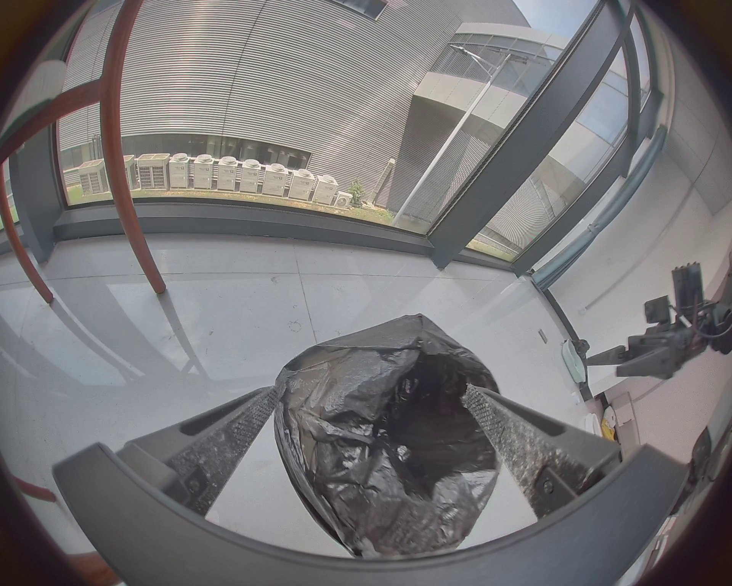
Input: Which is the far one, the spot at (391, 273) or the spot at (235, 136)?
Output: The spot at (391, 273)
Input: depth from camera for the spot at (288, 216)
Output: 53.5 centimeters
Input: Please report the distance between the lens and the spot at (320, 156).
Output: 46.3 centimeters
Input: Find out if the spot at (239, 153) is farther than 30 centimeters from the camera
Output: Yes
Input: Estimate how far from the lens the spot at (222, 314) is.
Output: 34.6 centimeters
